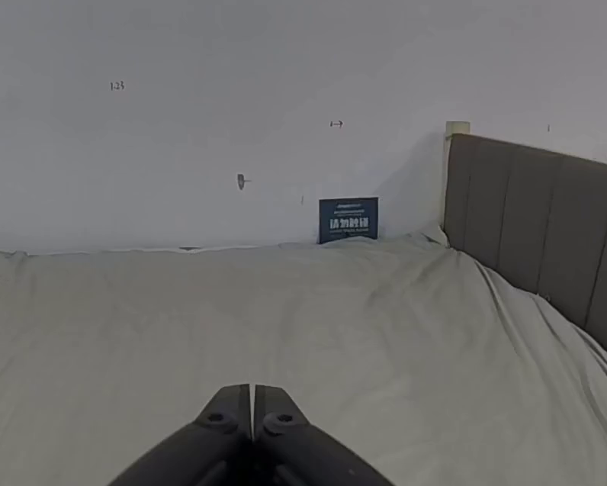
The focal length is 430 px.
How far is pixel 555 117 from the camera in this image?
127.4cm

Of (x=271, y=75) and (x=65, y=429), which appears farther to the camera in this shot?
(x=271, y=75)

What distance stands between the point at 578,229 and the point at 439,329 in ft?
0.958

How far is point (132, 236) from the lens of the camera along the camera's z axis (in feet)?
3.938

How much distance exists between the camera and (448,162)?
116.0 centimetres

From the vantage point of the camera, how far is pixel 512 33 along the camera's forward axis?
1168 millimetres

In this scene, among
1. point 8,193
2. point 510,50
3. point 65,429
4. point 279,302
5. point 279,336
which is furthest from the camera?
point 510,50

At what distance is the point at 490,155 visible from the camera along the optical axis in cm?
93.2

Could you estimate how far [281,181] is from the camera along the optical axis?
1.215 m

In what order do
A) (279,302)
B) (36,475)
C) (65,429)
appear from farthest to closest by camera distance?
(279,302) → (65,429) → (36,475)

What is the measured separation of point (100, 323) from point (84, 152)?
60.1 centimetres

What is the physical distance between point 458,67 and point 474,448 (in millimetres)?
1080

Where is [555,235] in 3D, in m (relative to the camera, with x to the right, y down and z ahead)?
(0.455, -0.005, 0.703)

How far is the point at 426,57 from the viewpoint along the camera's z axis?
1160mm

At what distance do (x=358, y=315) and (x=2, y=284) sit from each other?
814 mm

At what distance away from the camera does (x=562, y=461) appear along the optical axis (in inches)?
16.40

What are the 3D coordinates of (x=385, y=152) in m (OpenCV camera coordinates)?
(0.241, -0.260, 1.231)

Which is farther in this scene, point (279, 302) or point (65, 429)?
point (279, 302)

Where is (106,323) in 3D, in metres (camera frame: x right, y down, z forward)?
(-0.362, 0.155, 0.742)

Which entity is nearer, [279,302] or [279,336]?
[279,336]

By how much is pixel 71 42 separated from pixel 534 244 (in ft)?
4.108

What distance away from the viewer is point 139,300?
84.6cm

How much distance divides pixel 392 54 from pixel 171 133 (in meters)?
0.668
